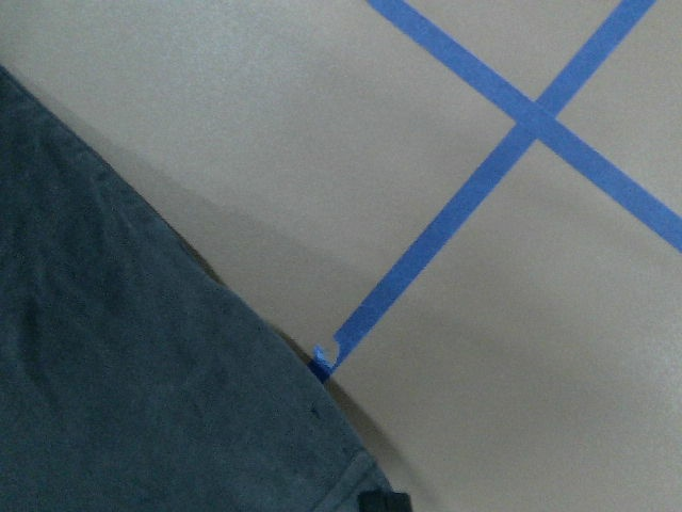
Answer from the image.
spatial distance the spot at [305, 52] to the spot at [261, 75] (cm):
2.1
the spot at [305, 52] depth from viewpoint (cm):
21.1
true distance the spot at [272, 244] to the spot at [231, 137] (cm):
5.1
